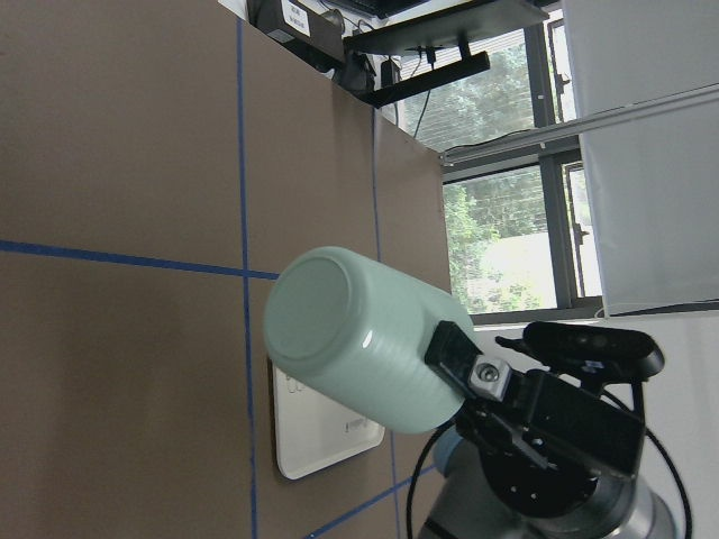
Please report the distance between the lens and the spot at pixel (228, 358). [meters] roughly 0.704 m
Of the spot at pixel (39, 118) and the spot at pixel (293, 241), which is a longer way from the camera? the spot at pixel (293, 241)
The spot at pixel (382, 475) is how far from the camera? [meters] roughly 0.999 m
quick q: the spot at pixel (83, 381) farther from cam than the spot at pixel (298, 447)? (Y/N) N
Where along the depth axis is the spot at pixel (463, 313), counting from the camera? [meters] roughly 0.328 m
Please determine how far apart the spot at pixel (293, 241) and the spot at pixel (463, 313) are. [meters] roughly 0.559 m
